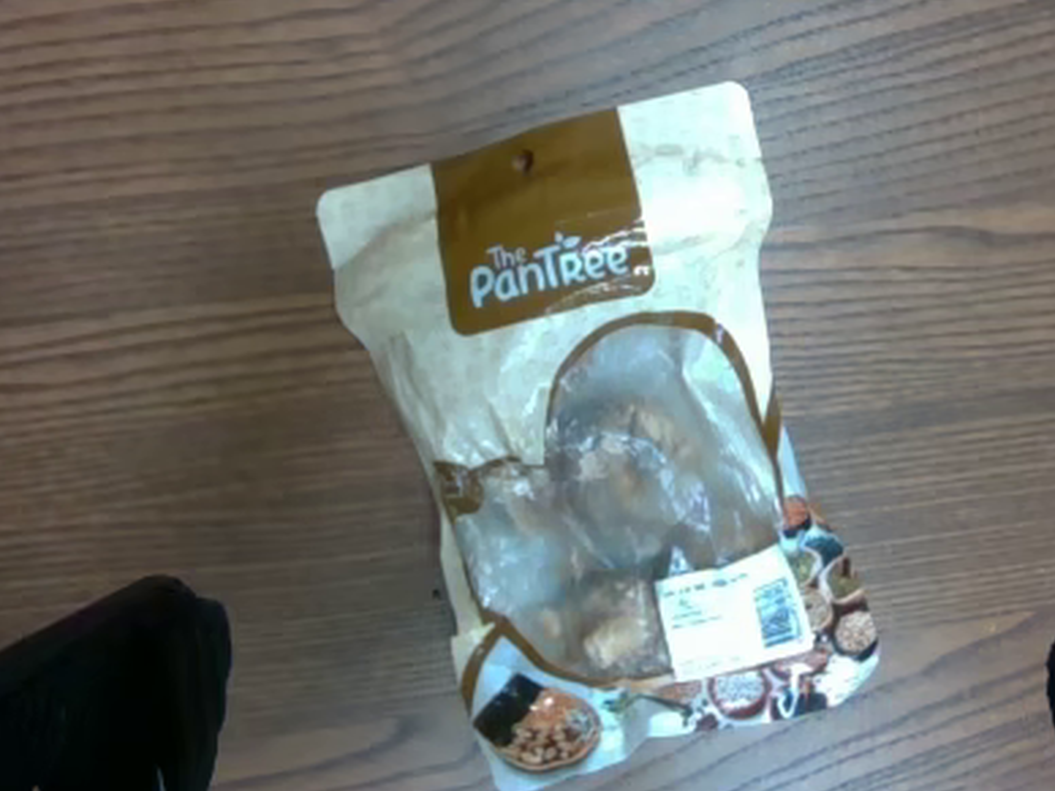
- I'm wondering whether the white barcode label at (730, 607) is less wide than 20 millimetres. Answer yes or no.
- no
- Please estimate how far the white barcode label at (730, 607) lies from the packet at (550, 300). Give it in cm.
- 12.1 centimetres
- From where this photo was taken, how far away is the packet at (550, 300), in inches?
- 11.4 inches
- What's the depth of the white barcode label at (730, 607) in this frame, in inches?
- 11.9 inches
